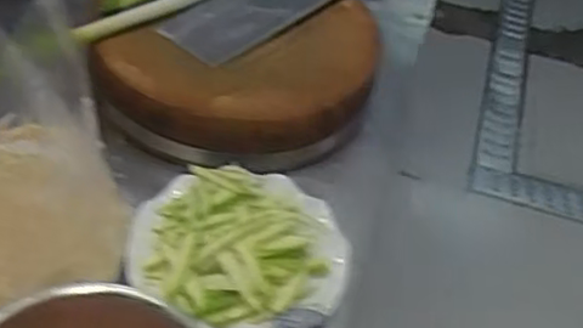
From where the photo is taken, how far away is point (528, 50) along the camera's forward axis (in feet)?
8.987

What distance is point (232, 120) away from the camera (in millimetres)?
928

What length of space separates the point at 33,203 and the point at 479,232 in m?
1.474

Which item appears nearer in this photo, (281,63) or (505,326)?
(281,63)

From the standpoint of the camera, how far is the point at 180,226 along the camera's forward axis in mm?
828

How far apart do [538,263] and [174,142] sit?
4.234 feet

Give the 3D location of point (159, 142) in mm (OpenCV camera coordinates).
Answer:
(-154, -25, 942)

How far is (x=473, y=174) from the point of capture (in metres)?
2.156

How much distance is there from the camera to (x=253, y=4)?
1.058 metres

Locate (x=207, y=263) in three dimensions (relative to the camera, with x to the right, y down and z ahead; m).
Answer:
(-0.083, 0.097, 0.799)

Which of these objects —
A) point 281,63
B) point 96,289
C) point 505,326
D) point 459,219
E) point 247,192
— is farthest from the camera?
point 459,219

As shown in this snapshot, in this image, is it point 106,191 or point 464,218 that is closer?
point 106,191

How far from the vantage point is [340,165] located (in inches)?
39.18

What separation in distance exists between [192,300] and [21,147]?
0.704 feet

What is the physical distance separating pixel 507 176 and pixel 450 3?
0.849 meters

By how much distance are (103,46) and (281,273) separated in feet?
1.205

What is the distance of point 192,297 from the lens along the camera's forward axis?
0.782 meters

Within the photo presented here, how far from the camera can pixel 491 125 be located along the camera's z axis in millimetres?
2338

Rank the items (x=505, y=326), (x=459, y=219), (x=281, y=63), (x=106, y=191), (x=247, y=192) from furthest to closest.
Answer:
(x=459, y=219)
(x=505, y=326)
(x=281, y=63)
(x=247, y=192)
(x=106, y=191)

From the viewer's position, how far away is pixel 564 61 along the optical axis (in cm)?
269.6

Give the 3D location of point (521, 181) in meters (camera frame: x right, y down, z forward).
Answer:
(0.627, 0.047, 2.191)

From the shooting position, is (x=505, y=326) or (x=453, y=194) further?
(x=453, y=194)
